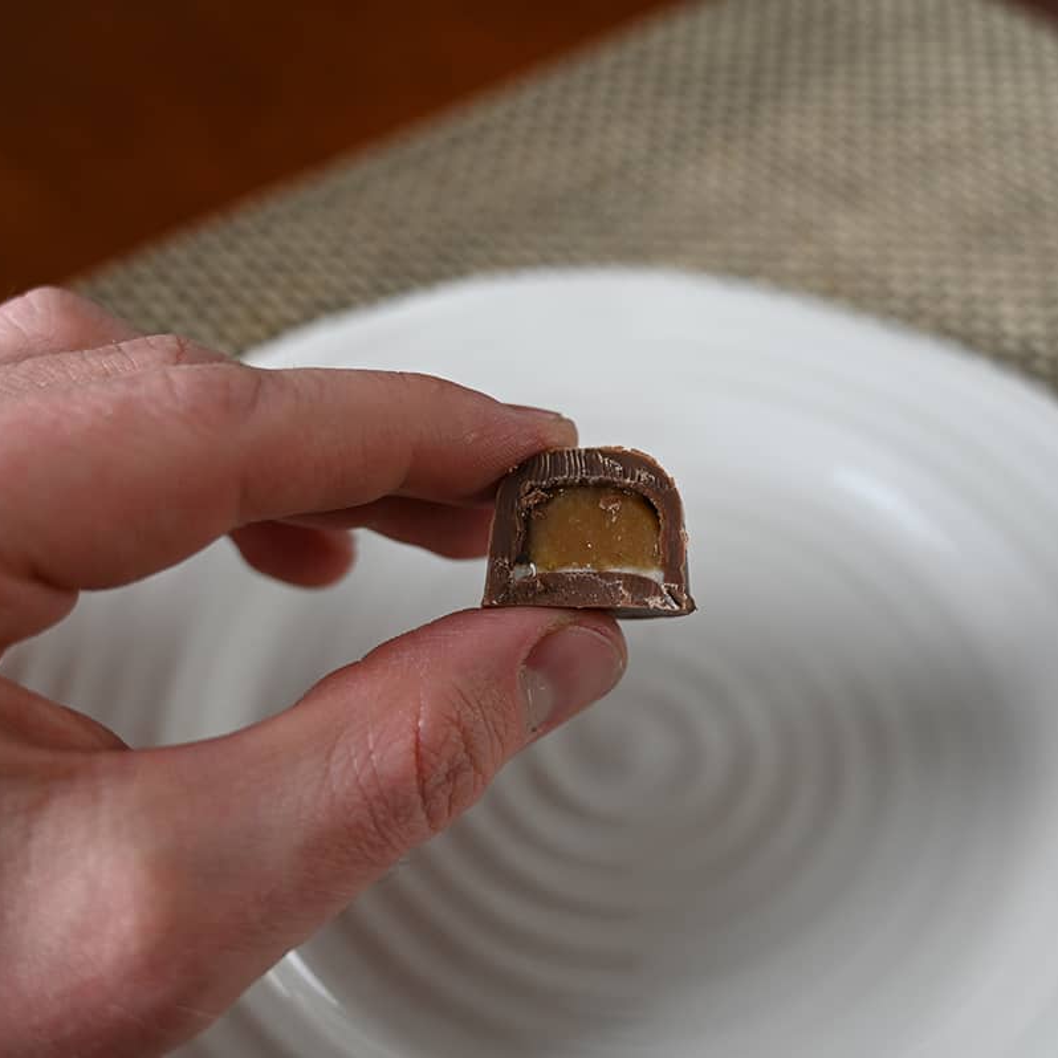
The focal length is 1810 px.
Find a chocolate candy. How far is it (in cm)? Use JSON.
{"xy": [590, 534], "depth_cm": 21.1}
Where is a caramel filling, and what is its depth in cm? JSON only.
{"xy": [595, 532], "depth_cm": 21.1}
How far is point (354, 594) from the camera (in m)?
0.26
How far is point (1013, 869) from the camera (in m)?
0.22
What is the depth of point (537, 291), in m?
0.28
